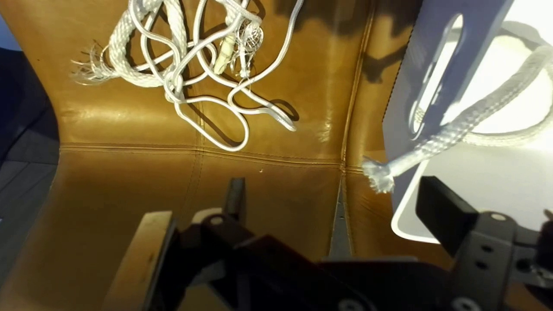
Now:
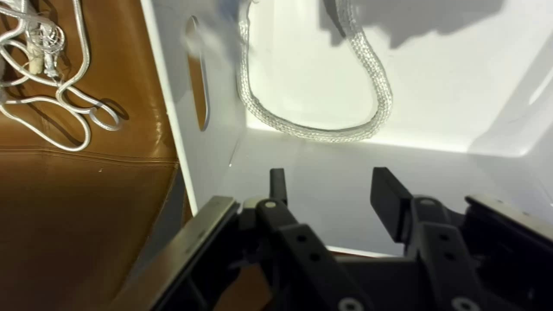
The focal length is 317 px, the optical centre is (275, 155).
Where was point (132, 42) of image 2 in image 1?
[334, 42]
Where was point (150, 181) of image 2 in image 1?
[320, 182]
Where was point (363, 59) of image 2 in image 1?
out of view
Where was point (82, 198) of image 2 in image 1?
[252, 198]
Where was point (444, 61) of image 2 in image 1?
out of view
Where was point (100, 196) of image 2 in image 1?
[270, 196]
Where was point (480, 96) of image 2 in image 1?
out of view
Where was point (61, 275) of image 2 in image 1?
hidden
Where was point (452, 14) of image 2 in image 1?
out of view
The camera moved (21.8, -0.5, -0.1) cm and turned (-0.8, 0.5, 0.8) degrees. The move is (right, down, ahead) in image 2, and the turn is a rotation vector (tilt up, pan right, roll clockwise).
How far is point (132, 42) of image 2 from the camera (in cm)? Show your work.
Match in image 1: (334, 42)
Lens distortion: small
With the camera's turn undone = (334, 42) rotated by (0.8, -0.5, -0.8) degrees = (330, 36)
Disparity in x = 330 - 132 = 198 px
Pixels from centre = 330 - 275 = 55 px
Depth = (focal length * move right - pixels from centre * move ahead) / disparity = (317 * 21.8 - 55 * (-0.1)) / 198 = (6910.6 - (-5.5)) / 198 = 6916.1 / 198 = 34.9 cm
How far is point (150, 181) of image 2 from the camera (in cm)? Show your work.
Match in image 1: (320, 182)
Lens distortion: small
With the camera's turn undone = (320, 182) rotated by (0.8, -0.5, -0.8) degrees = (317, 177)
Disparity in x = 317 - 150 = 167 px
Pixels from centre = 317 - 275 = 42 px
Depth = (focal length * move right - pixels from centre * move ahead) / disparity = (317 * 21.8 - 42 * (-0.1)) / 167 = (6910.6 - (-4.2)) / 167 = 6914.8 / 167 = 41.4 cm
